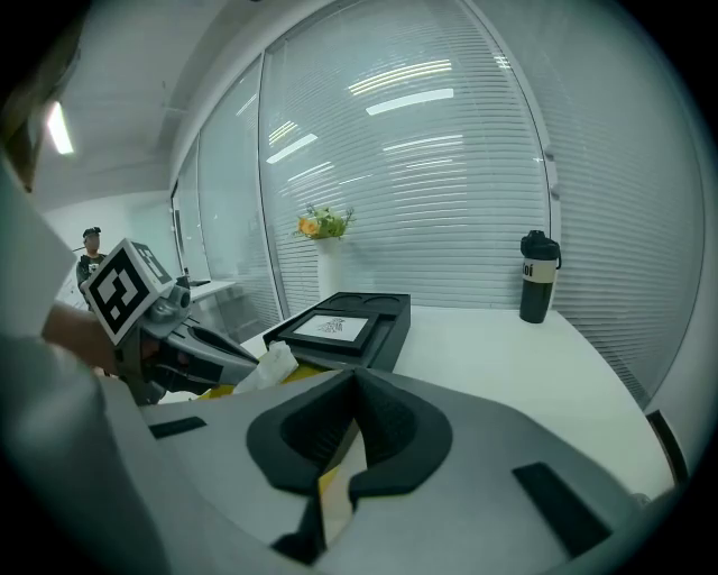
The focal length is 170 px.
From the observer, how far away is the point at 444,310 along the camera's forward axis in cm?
45.8

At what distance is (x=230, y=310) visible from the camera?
4.128 feet

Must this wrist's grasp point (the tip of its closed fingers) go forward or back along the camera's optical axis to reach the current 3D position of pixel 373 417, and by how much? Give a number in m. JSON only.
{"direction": "back", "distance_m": 0.026}

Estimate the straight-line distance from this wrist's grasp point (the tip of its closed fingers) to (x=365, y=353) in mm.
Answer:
123

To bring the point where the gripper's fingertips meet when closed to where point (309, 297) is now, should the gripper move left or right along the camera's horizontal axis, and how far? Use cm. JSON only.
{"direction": "left", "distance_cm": 22.6}

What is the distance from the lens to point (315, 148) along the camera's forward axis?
536 mm

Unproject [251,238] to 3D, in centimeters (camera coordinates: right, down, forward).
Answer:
(-60.1, -25.3, 83.2)

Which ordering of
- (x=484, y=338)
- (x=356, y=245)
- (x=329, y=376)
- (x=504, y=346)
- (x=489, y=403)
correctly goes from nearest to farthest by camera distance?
(x=489, y=403) → (x=329, y=376) → (x=504, y=346) → (x=484, y=338) → (x=356, y=245)

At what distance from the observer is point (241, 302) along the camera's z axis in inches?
43.49

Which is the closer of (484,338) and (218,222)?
(484,338)

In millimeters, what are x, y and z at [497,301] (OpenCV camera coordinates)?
(403, 51, 416)

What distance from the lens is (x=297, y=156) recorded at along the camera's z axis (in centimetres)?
57.8

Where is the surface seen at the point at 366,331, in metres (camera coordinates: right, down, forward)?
(0.009, 0.073, 0.253)

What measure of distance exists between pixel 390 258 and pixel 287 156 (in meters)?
0.627

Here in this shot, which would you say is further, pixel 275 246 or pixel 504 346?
pixel 275 246

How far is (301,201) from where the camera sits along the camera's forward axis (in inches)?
24.83

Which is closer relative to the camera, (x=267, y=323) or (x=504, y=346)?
(x=504, y=346)

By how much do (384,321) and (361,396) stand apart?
20.4 centimetres

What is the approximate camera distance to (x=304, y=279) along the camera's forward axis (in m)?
0.737

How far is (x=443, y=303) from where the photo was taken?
19.42 inches

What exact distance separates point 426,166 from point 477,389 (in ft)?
1.750

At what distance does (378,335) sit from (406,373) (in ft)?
0.276

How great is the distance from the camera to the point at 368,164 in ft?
1.569

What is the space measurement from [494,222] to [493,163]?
0.541 ft

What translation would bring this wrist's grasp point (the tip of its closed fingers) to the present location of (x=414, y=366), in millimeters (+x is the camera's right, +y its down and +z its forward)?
(102, 90, 164)

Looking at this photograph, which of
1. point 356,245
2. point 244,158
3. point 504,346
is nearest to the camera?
point 504,346

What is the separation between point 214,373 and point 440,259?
532 millimetres
